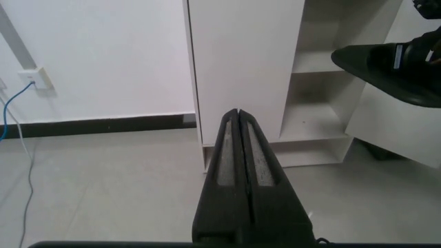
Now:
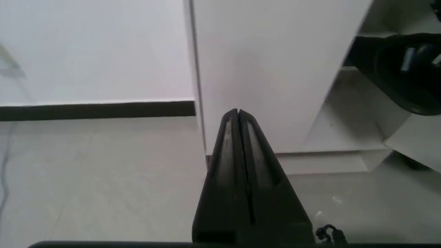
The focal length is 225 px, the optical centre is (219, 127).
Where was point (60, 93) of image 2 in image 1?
[83, 110]
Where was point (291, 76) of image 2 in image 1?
[261, 75]
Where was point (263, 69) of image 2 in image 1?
[240, 70]
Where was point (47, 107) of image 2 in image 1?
[70, 122]
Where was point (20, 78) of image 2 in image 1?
[52, 97]
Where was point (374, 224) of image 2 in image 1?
[347, 203]
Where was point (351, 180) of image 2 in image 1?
[326, 170]
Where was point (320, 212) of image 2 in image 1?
[301, 195]
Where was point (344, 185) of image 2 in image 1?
[321, 174]
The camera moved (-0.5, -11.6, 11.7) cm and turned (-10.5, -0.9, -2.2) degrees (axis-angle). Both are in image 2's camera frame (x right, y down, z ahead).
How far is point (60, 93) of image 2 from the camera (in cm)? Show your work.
Same point in image 1: (83, 110)
Lens distortion: small
Corrected for the turn = (83, 110) rotated by (10.5, 0.9, 2.2) degrees = (85, 62)
Disparity in y = 62 − 93 = -31 px
Pixels from centre = 62 − 127 = -65 px
Depth = (focal length × move down − pixels from centre × move ahead) / disparity = (225 × (-11.6) − (-65) × 11.7) / (-31) = (-2610 − (-760.5)) / (-31) = -1849.5 / (-31) = 59.7 cm
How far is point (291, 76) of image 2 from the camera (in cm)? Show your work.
Same point in image 1: (261, 75)
Lens distortion: small
Corrected for the turn = (261, 75) rotated by (10.5, 0.9, 2.2) degrees = (270, 31)
Disparity in y = 31 − 76 = -45 px
Pixels from centre = 31 − 127 = -96 px
Depth = (focal length × move down − pixels from centre × move ahead) / disparity = (225 × (-11.6) − (-96) × 11.7) / (-45) = (-2610 − (-1123.2)) / (-45) = -1486.8 / (-45) = 33.0 cm
